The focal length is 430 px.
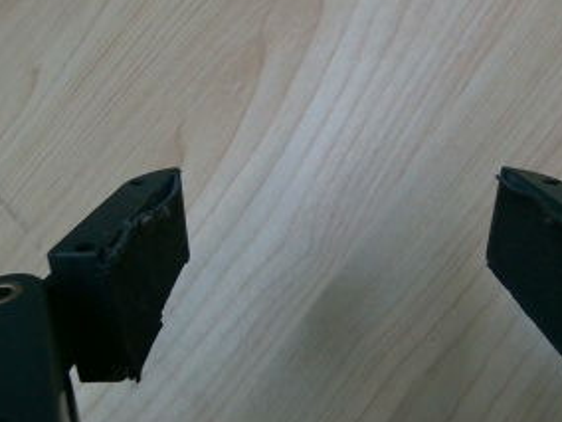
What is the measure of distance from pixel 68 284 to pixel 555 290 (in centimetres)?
8.7

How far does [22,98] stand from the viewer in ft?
0.704

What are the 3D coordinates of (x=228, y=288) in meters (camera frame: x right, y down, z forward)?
(-0.017, 0.026, 0.147)

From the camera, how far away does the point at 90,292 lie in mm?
72

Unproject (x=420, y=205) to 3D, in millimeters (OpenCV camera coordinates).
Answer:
(44, -2, 133)

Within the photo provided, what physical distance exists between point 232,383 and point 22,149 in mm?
147

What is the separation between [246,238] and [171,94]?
75 mm

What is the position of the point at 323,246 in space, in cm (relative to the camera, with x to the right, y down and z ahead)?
(1.4, 1.2, 14.0)

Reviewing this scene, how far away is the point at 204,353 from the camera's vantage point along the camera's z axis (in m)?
0.143

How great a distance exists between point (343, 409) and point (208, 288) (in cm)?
5.9

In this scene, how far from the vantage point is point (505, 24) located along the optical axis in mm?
142

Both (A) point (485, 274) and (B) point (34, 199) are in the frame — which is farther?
(B) point (34, 199)

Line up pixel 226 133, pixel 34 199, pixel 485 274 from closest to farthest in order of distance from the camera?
pixel 485 274
pixel 226 133
pixel 34 199

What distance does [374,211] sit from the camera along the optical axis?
0.137 meters

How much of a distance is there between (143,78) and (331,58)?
0.085 meters

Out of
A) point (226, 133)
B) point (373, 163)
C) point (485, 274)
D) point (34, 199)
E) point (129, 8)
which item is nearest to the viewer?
point (485, 274)

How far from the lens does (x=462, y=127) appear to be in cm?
13.6

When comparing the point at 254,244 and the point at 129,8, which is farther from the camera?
the point at 129,8

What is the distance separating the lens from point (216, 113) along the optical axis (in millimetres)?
171

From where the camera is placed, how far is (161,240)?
3.57 inches

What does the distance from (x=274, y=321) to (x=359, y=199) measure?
0.158 ft

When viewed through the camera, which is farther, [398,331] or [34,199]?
[34,199]

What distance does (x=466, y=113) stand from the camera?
0.137 meters
